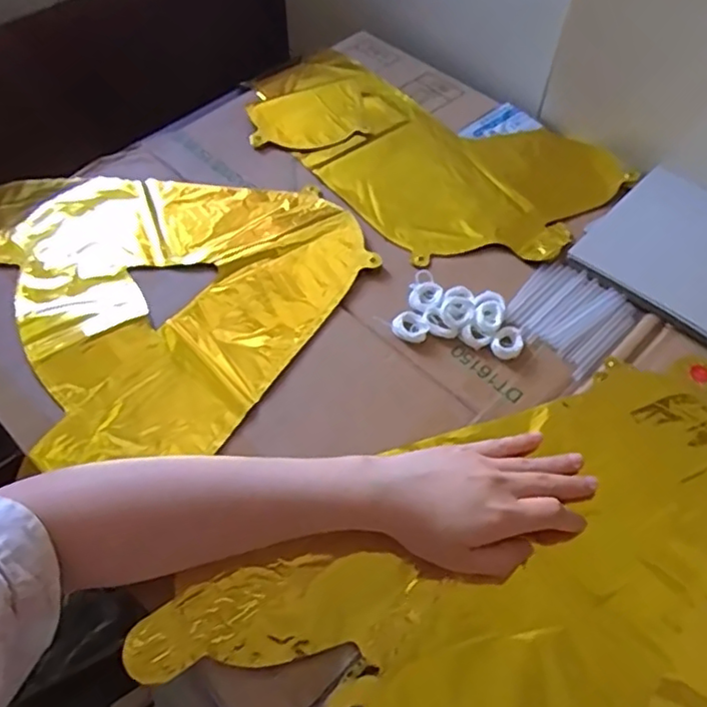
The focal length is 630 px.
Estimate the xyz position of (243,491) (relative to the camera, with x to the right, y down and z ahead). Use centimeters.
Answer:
(-6.6, 8.3, 38.0)

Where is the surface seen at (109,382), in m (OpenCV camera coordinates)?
(-0.186, 0.022, 0.481)

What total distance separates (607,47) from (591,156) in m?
0.10

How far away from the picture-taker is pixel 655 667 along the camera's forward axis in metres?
0.37

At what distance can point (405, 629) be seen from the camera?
0.39 m

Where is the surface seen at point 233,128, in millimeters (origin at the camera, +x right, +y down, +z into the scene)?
(-123, -231, 647)

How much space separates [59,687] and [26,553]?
58.8 cm

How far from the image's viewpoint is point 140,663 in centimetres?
37.2

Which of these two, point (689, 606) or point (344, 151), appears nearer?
point (689, 606)

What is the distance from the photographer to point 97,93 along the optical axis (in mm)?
947

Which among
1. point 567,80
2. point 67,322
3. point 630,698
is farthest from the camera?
point 567,80

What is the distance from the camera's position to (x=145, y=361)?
19.37 inches

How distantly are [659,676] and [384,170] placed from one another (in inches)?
18.58

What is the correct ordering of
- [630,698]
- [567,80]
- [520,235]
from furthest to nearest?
1. [567,80]
2. [520,235]
3. [630,698]

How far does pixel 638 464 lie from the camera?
0.45 meters

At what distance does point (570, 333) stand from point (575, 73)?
290 millimetres

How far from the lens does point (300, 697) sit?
37.1 centimetres

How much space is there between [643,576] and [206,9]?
41.85 inches

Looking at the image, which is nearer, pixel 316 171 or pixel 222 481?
pixel 222 481

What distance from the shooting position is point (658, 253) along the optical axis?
558mm

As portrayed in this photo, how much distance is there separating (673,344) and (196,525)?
1.275ft

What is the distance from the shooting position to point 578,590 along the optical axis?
1.302 feet

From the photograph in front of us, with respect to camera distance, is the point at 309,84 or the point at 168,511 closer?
the point at 168,511
